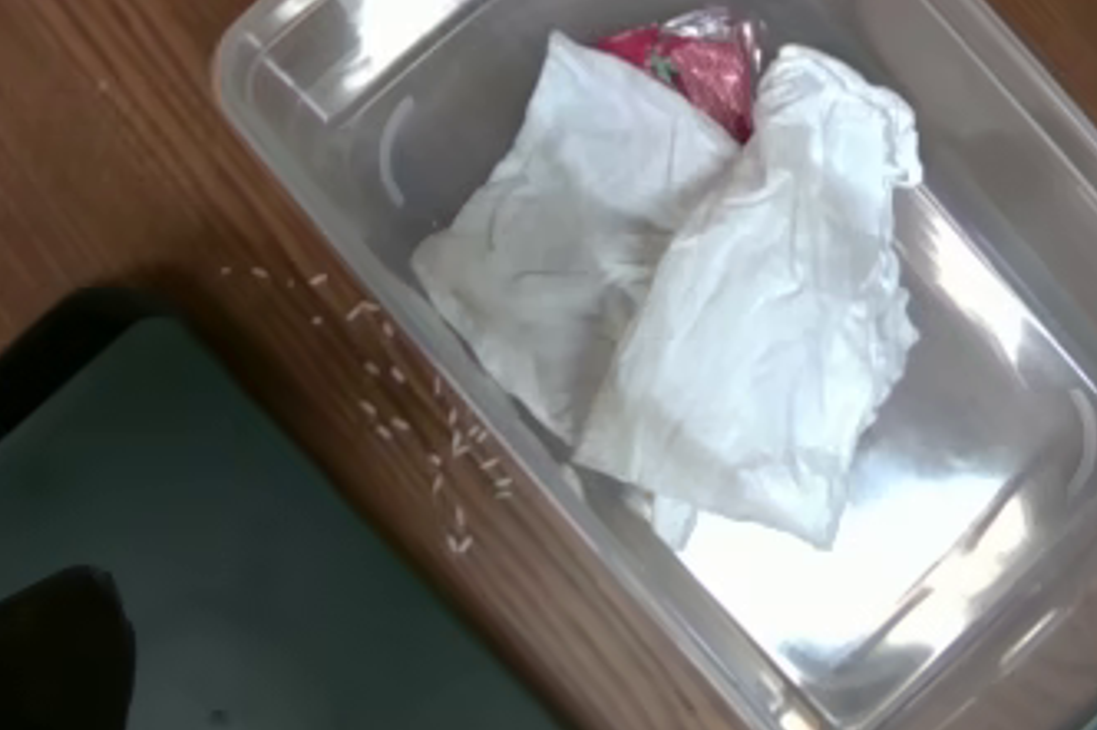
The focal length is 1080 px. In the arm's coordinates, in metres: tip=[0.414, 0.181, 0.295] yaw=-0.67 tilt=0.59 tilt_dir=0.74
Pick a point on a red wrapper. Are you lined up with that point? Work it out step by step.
Red wrapper: pixel (698, 51)
Where the gripper would land: (560, 454)
Offset right in the image: about 0.048 m
Offset up in the image: about 0.140 m
Image right, in the arm's axes = (cos(yaw), sin(yaw)) = (cos(-0.67), sin(-0.67)) = (0.784, -0.621)
Image up, in the arm's axes = (-sin(yaw), cos(yaw)) = (0.621, 0.784)
Move = offset right * image right + offset up * image up = 0.048 * (0.784, -0.621) + 0.140 * (0.621, 0.784) = (0.125, 0.080) m
Goal = tip + move = (0.414, 0.181) + (0.125, 0.080) = (0.539, 0.261) m
Length of the move = sqrt(0.125^2 + 0.080^2) = 0.148 m
Lined up (within 0.02 m)? 0.148 >= 0.02, so no
